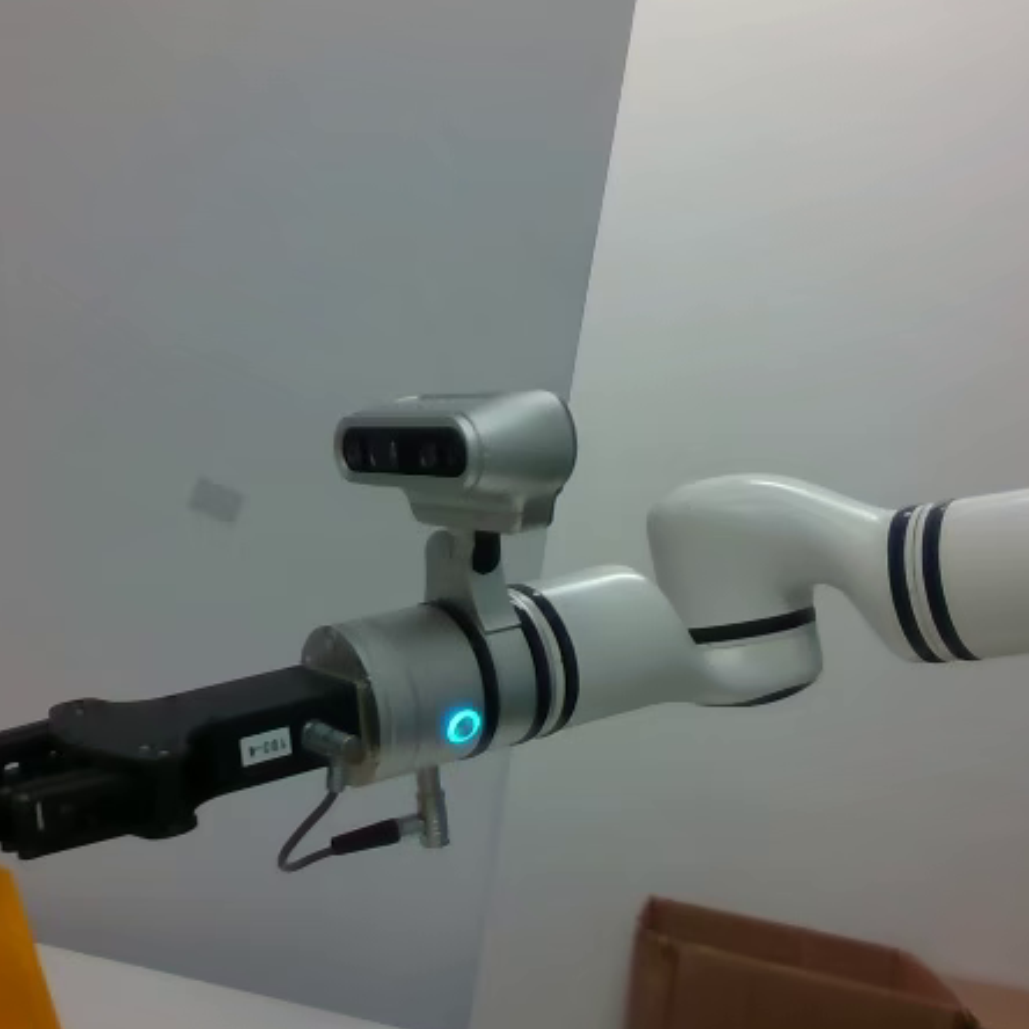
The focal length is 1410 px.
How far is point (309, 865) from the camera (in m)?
0.847
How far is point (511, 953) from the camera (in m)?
2.600
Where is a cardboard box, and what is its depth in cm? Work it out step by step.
Pixel: (733, 995)
Opposite edges: (631, 988), (946, 988)
Size in the image = 946 - 631 = 315 px
True size ~ 57.0 cm
Depth = focal length * true size / size in the image = 1410 * 57.0 / 315 = 255.1 cm
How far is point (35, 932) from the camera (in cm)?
84.8
